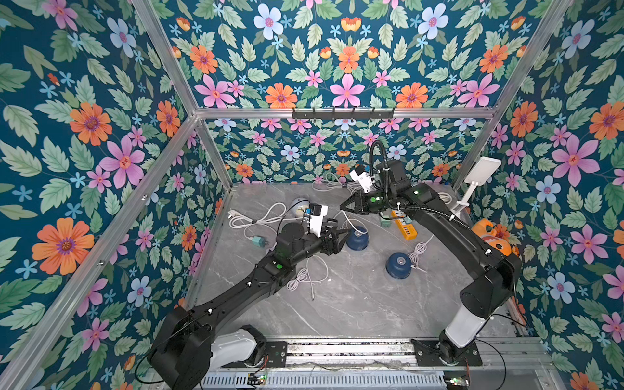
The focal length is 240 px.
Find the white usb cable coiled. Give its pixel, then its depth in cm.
(420, 248), 96.6 cm
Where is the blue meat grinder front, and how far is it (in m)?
(398, 264), 0.829 m
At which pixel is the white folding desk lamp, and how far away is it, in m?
(477, 175), 0.868 m
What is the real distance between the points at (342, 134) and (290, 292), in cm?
69.1
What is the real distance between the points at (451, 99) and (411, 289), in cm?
74.6
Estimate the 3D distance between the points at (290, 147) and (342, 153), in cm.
24.4
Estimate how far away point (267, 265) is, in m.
0.595
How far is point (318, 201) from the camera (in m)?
1.167
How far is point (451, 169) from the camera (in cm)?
120.6
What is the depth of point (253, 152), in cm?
111.3
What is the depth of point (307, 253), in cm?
65.5
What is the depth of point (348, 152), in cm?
112.7
